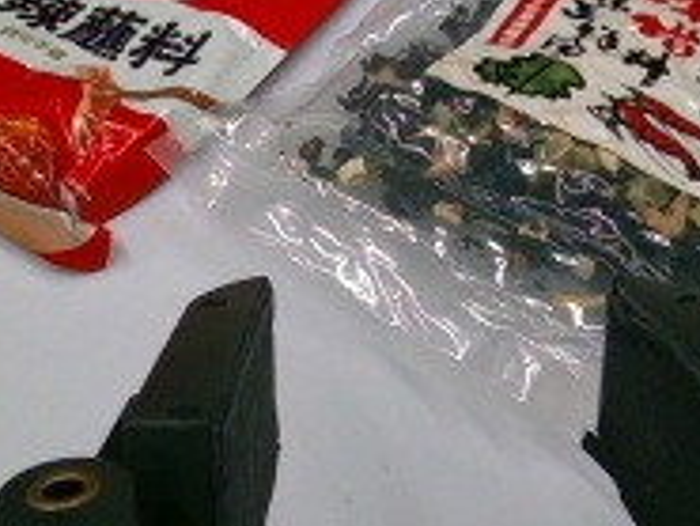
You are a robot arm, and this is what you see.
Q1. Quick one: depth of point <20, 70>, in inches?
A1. 10.9 in

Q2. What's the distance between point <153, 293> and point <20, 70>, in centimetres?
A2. 9.5 cm

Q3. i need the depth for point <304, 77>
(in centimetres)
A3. 30.1 cm

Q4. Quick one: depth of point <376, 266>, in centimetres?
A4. 23.7 cm

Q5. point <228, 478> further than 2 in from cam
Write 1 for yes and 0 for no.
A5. 1

